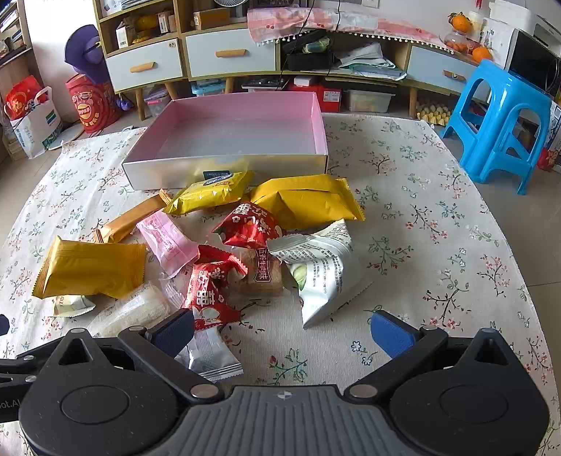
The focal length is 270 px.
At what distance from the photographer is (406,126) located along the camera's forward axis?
0.437 meters

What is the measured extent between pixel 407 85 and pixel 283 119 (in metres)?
0.880

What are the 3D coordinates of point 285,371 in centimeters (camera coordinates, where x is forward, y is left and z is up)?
(18.4, -0.3, -10.8)

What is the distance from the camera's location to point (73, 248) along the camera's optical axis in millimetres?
198

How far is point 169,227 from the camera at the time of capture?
9.68 inches

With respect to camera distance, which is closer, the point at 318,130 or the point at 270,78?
the point at 318,130

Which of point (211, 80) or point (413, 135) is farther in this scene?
point (211, 80)

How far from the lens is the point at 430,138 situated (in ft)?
1.367

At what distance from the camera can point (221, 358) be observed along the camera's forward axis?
168 millimetres

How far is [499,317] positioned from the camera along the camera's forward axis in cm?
19.8

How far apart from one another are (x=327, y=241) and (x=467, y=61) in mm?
1270

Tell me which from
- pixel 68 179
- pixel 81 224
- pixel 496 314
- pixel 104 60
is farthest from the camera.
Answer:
pixel 104 60

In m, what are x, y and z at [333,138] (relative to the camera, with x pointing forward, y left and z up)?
(0.395, -0.081, 0.138)

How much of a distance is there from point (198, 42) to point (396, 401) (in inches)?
46.86

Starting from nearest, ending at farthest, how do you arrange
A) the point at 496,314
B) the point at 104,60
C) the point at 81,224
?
the point at 496,314 → the point at 81,224 → the point at 104,60

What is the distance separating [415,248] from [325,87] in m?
1.003

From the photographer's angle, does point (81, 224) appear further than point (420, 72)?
No

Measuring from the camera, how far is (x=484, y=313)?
204mm

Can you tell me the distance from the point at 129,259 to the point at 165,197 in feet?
0.332

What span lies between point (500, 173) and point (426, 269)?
110.9 cm

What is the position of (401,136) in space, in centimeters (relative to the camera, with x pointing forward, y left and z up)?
(41.1, -20.4, 15.8)

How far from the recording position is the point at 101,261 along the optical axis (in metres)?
0.207

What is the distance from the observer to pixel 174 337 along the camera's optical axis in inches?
3.96
